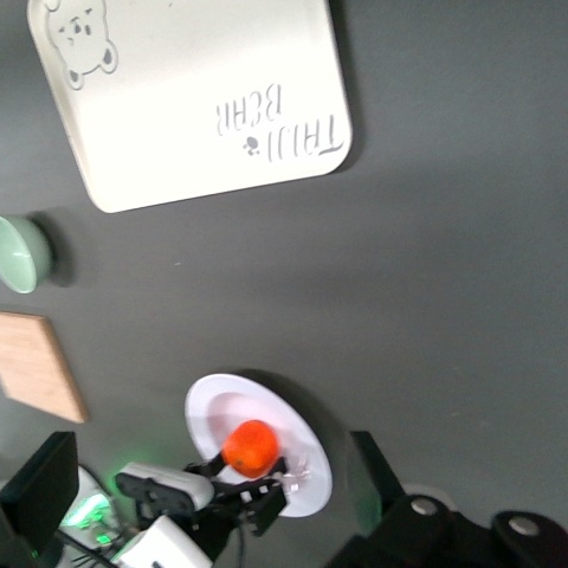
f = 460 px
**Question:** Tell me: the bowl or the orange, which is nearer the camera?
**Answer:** orange

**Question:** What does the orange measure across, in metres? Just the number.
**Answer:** 0.063

